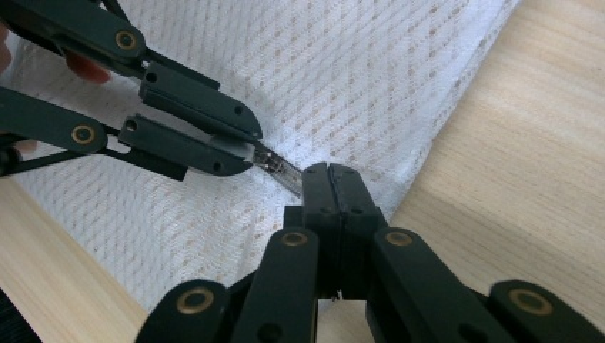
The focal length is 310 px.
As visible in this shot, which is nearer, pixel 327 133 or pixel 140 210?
pixel 327 133

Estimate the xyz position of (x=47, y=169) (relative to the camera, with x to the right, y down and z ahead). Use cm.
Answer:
(-12.8, -0.1, 15.5)

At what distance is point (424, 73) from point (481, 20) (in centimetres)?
2.3

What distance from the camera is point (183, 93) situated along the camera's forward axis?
0.305 ft

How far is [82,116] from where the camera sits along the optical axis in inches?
3.16

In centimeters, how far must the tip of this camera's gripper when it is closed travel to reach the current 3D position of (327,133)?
2.0

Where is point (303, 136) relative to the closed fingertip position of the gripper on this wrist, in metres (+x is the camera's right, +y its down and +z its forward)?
(-0.008, -0.019, 0.003)

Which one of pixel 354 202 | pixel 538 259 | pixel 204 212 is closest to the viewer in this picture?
pixel 354 202

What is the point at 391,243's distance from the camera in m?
0.062

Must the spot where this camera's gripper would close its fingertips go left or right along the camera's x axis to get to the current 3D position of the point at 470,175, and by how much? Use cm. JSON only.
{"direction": "right", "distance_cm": 4.5}

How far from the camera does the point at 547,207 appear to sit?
0.092 meters

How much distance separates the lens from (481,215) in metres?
0.097

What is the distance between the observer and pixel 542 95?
0.313ft

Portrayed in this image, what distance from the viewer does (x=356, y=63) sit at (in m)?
0.112

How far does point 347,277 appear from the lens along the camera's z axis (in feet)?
0.227

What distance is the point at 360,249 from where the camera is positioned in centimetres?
6.7

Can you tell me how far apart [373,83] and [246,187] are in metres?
0.061

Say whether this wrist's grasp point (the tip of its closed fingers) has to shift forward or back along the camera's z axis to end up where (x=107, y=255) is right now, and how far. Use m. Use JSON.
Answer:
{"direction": "forward", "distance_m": 0.026}

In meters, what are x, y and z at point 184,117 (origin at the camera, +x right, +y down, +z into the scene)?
(-0.037, -0.017, 0.098)

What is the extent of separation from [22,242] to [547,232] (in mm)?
226

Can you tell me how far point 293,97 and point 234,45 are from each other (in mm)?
36

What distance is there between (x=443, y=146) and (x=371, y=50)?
0.042m

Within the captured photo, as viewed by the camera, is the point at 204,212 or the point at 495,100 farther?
the point at 204,212

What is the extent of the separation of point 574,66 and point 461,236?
62 mm

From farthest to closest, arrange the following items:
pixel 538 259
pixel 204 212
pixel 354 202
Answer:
pixel 204 212
pixel 538 259
pixel 354 202

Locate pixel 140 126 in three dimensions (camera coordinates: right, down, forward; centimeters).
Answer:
(-4.5, -1.2, 8.6)
